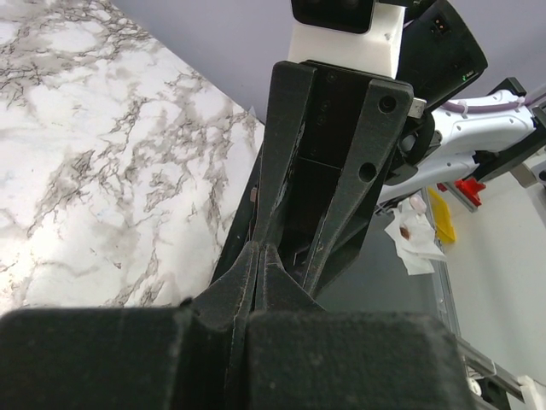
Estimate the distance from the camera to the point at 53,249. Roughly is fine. 33 centimeters
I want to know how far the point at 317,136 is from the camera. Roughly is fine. 18 centimeters
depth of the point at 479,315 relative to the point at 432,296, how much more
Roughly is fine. 131 centimeters
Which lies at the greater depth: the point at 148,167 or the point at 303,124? the point at 148,167
